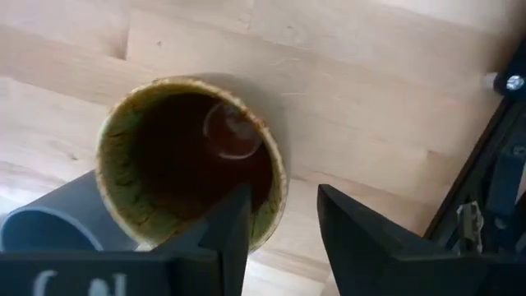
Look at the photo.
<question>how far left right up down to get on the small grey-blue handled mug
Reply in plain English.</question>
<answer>Pointing the fingers straight at the small grey-blue handled mug calls for a shift of 5.0 inches left and 2.4 inches down.</answer>
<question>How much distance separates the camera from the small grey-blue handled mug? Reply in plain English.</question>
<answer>The scene depth at the small grey-blue handled mug is 7.0 inches.</answer>
